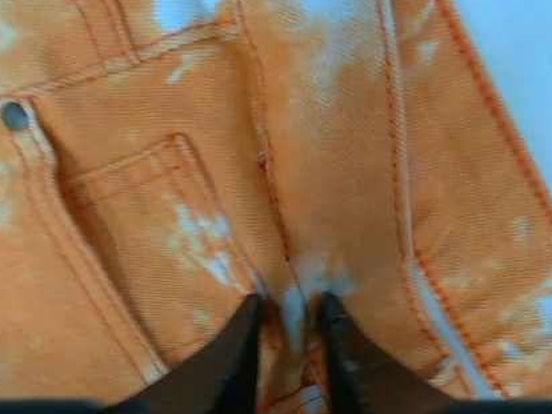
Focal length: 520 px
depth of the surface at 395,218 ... 13.3cm.
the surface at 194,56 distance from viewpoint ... 13.7cm.
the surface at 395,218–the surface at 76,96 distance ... 9.0cm.
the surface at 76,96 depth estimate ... 14.2cm.
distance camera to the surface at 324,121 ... 12.7cm.
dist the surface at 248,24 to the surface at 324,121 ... 3.0cm.
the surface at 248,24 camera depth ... 12.8cm.
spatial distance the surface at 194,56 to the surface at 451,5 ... 6.9cm.
